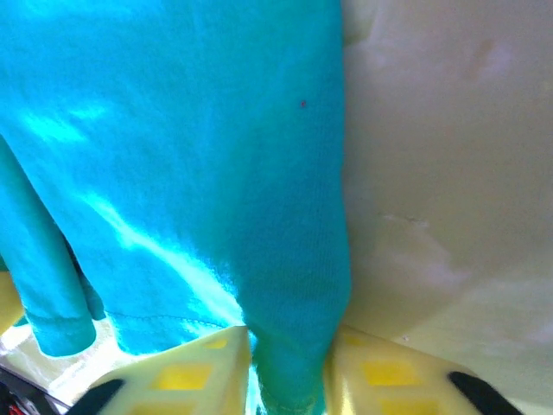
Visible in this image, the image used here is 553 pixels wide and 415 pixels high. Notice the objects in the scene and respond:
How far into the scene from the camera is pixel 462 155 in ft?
0.207

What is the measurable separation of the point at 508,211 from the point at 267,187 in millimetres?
49

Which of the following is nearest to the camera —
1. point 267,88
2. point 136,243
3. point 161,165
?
point 267,88

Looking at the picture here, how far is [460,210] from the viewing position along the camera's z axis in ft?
0.221

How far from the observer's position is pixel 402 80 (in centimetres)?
6.2

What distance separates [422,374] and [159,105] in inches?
3.32

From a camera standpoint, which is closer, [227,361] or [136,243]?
[227,361]

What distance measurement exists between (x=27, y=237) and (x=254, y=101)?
4.76 inches

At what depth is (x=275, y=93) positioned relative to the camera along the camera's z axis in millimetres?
70

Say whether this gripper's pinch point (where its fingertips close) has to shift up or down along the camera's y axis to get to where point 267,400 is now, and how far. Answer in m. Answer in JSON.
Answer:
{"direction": "down", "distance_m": 0.018}

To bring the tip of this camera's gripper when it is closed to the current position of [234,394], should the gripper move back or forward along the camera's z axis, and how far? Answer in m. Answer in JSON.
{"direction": "back", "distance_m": 0.019}

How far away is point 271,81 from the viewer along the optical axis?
0.228 feet

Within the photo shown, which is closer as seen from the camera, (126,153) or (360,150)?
(360,150)

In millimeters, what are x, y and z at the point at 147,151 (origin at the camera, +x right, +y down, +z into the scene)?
(-36, -15, 92)

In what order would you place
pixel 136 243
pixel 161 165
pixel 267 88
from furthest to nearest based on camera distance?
pixel 136 243
pixel 161 165
pixel 267 88

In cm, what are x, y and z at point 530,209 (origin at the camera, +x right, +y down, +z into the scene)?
(4.6, 0.0, 6.2)

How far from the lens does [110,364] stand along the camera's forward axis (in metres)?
0.201

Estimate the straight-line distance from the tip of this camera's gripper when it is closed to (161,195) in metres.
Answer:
0.053

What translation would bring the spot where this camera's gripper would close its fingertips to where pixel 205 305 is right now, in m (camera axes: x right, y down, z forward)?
(-0.026, -0.005, 0.017)

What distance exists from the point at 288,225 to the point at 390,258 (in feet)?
0.084

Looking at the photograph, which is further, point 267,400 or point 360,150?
point 267,400

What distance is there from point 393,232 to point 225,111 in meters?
0.047

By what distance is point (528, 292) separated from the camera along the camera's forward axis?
0.068 meters

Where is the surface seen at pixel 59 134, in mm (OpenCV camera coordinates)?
(-68, -23, 103)

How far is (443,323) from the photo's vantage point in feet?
0.265

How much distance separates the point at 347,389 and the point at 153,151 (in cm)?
7.4

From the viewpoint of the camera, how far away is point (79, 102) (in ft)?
0.312
